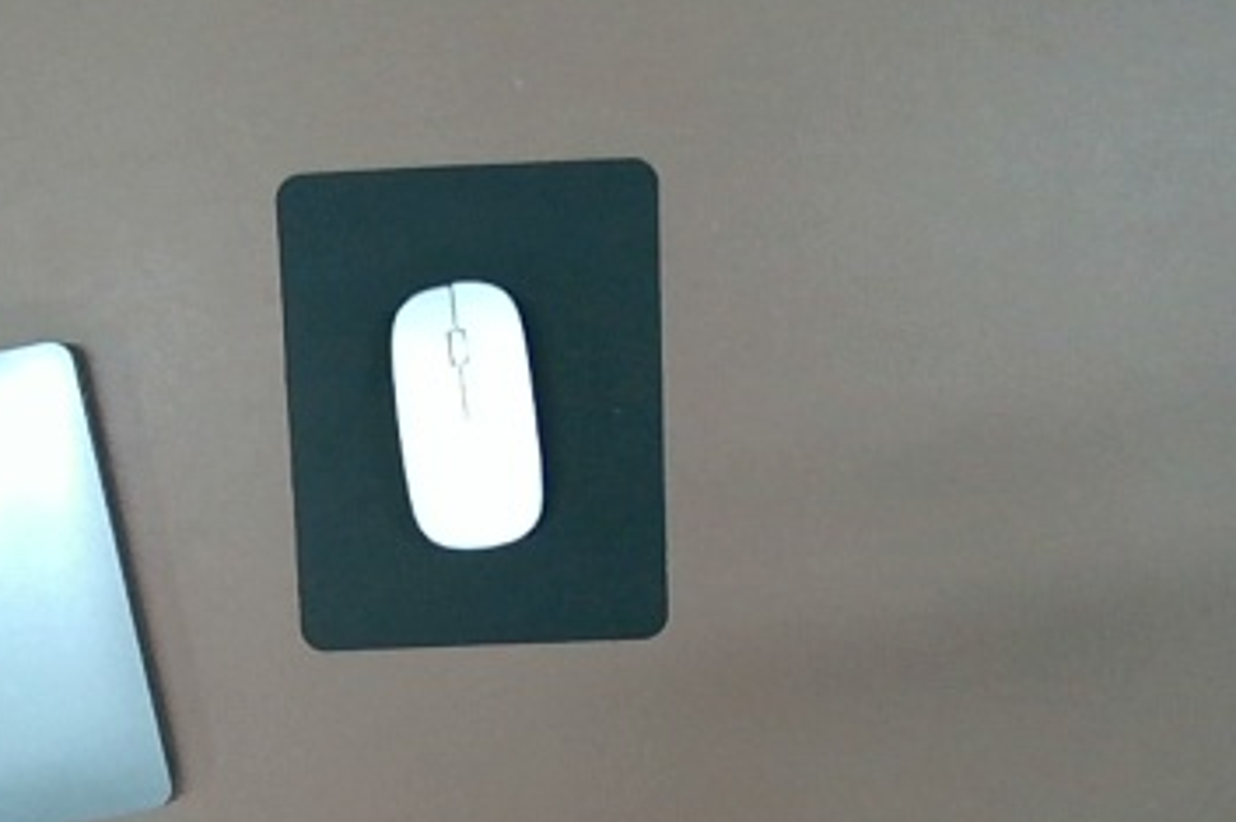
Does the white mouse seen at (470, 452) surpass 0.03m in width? Yes
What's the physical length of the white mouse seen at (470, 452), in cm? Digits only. 11
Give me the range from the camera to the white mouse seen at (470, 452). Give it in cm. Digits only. 57
